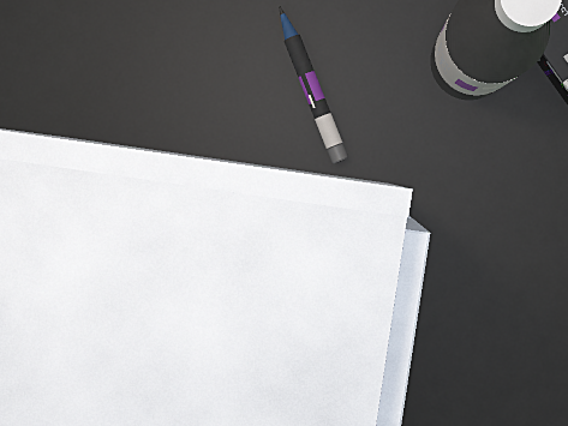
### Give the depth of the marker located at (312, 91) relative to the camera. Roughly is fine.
63cm

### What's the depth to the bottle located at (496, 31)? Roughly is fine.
44cm

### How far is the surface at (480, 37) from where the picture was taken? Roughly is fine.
47cm

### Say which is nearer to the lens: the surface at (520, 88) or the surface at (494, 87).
the surface at (494, 87)

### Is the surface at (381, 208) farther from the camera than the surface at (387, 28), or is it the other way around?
the surface at (387, 28)

